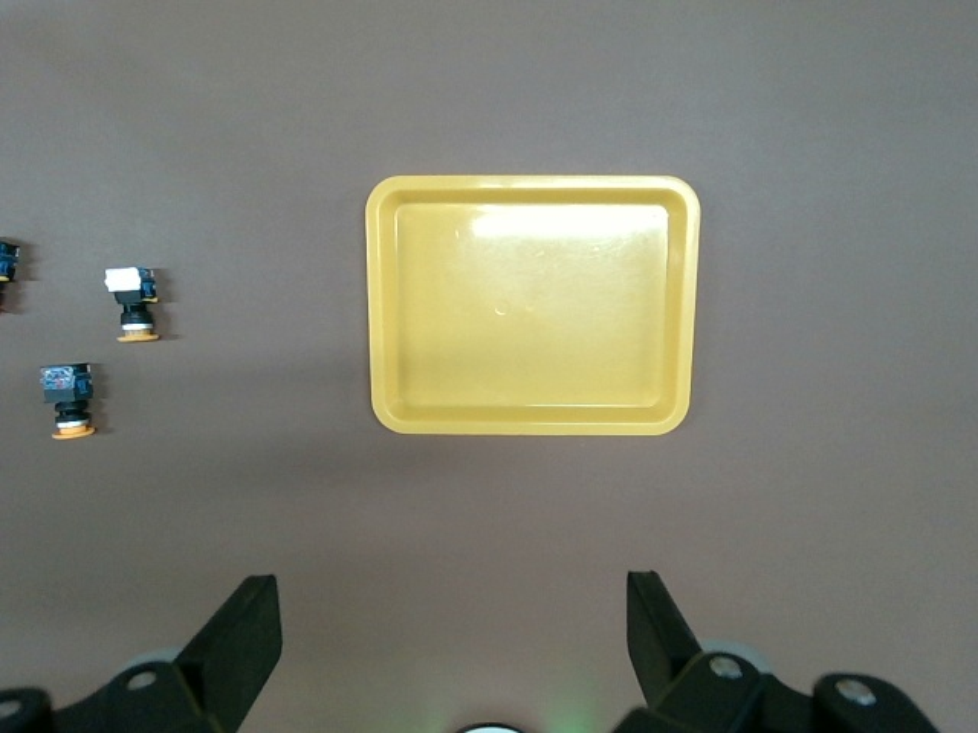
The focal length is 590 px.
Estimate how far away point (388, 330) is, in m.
0.62
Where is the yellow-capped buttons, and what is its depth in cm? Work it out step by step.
Location: (71, 397)
Edges: (64, 363), (72, 439)
Size in the image = √((72 − 64)² + (439 − 363)²) = 76 px
Actual size ≈ 8.2 cm
Distance = focal length × actual size ÷ size in the image = 590 × 8.2 ÷ 76 = 63.7 cm
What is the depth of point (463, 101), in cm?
59.5
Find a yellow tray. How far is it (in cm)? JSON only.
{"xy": [527, 187], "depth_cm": 58.8}
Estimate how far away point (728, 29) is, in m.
0.58
